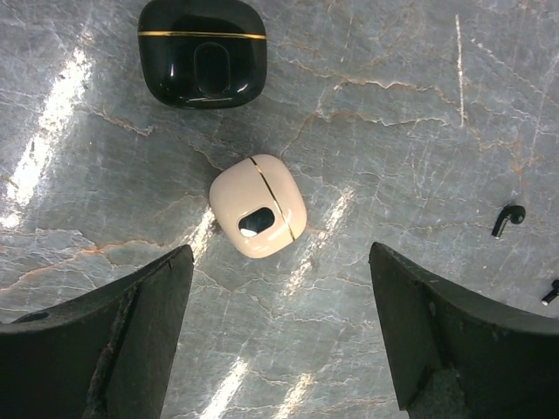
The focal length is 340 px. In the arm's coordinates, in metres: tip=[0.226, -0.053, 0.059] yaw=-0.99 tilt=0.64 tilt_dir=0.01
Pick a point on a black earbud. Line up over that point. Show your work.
Black earbud: at (515, 213)
Where the gripper would land: (260, 229)
Error right in the image ≈ 0.219 m
Error up in the image ≈ -0.029 m (measured in the arm's xy plane; from this camera angle, the point appears above the landing spot)
Image right, in the arm's axes = (cos(yaw), sin(yaw)) = (cos(-0.99), sin(-0.99)) = (0.549, -0.836)
Image up, in the arm's axes = (-sin(yaw), cos(yaw)) = (0.836, 0.549)
Move = error right · image right + error up · image up = 0.219 · (0.549, -0.836) + (-0.029) · (0.836, 0.549) = (0.096, -0.199) m
New position = tip + move = (0.226, -0.053) + (0.096, -0.199) = (0.322, -0.252) m
Distance to move = √(0.096² + (-0.199)²) = 0.221 m
Lined up already (within 0.02 m)? 0.221 ≥ 0.02, so no
